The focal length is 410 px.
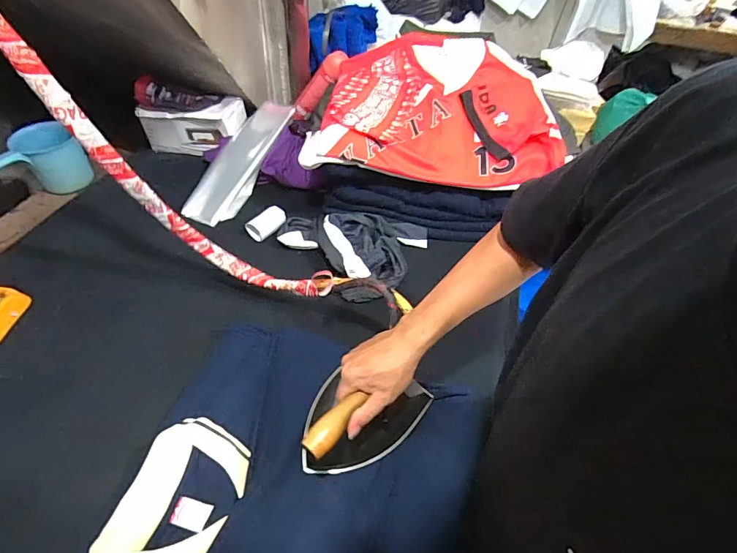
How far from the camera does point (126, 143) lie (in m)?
1.030

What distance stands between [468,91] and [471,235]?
0.298 metres

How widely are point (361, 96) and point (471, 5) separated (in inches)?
30.14

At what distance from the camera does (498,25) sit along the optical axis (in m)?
1.327

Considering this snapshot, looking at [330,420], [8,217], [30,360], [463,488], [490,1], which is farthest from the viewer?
[490,1]

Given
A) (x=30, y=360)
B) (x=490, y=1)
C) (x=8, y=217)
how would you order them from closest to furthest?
(x=30, y=360), (x=8, y=217), (x=490, y=1)

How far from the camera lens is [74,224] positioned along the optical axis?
887mm

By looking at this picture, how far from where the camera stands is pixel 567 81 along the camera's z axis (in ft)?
4.636

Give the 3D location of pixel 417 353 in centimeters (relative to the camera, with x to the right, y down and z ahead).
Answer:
(5.9, 9.3, 49.3)

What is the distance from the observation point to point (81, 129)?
535mm

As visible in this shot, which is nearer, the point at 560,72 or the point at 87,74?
the point at 87,74

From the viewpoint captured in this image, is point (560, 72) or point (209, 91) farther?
point (560, 72)

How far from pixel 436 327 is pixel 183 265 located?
1.890 feet

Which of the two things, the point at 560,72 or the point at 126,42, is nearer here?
the point at 126,42

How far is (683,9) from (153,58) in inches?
99.02

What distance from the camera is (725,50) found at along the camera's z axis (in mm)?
1916

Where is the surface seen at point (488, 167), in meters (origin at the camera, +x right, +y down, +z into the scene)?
(0.244, -0.221, 0.831)

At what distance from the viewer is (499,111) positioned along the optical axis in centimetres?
83.3

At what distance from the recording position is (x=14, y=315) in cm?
73.4

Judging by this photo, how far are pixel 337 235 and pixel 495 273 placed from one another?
0.403 meters

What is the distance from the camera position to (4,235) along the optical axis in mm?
921

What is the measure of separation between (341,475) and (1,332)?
25.71 inches

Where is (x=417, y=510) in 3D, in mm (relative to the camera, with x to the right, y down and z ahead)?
(66, 318, 556)
